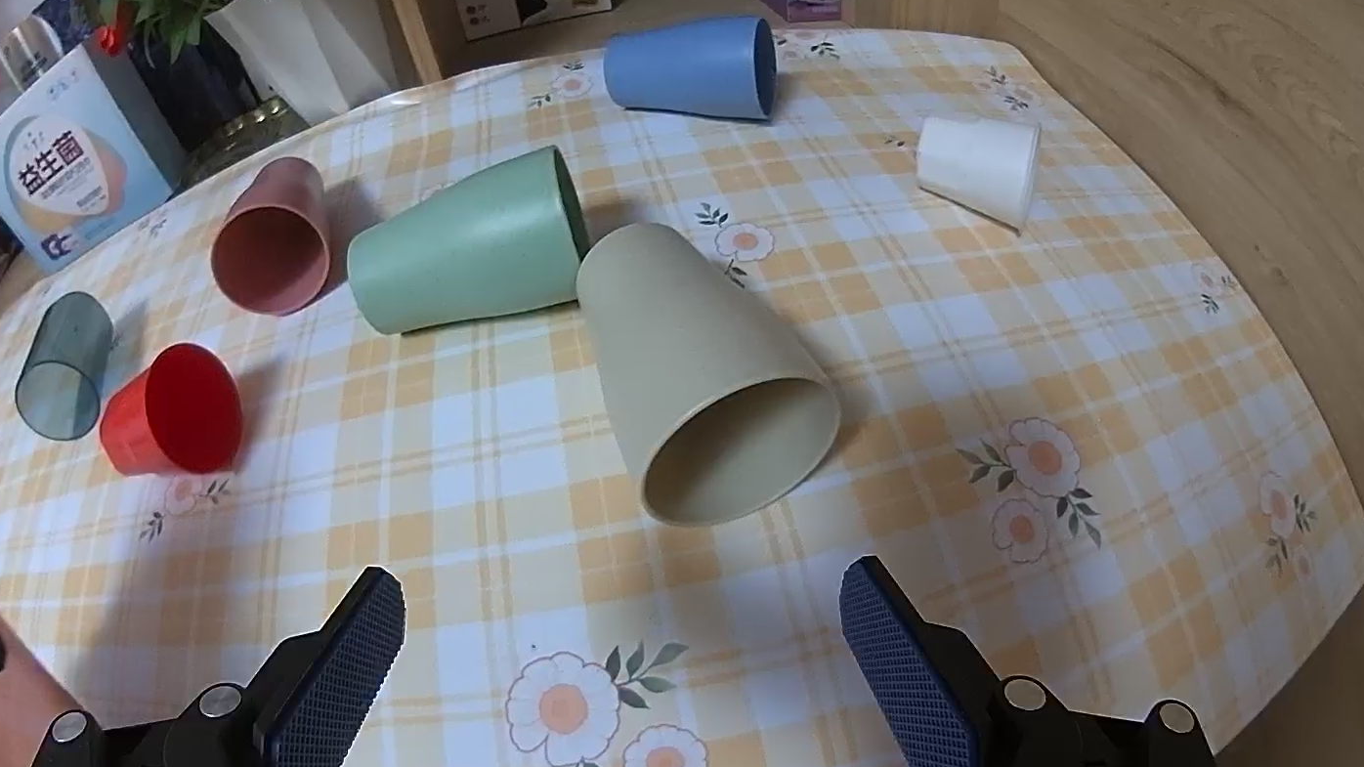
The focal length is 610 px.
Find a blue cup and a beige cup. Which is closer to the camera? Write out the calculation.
Blue cup: pixel (710, 64), depth ≈ 32.2 cm
Beige cup: pixel (672, 378), depth ≈ 17.3 cm
Depths: 17.3 < 32.2
Closer to the camera: beige cup
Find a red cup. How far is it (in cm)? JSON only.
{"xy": [173, 417], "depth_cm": 23.3}
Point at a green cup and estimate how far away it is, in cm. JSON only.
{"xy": [498, 241], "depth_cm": 23.9}
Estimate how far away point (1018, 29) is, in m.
0.394
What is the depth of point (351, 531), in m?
0.233
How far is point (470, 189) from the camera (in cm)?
24.2
